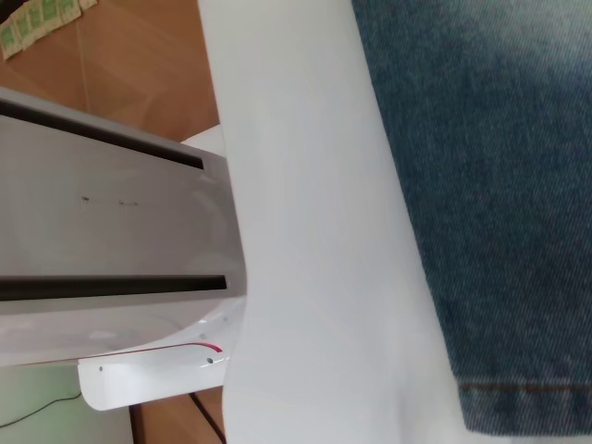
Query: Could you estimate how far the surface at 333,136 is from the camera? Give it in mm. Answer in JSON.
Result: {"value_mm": 231}
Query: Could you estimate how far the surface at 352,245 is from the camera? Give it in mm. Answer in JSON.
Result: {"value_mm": 223}
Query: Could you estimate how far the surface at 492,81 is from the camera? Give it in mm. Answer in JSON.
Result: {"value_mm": 203}
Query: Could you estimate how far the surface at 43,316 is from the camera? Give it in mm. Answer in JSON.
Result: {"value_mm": 455}
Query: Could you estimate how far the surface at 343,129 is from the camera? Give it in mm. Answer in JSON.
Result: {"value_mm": 229}
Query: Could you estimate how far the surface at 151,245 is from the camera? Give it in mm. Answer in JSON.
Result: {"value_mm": 557}
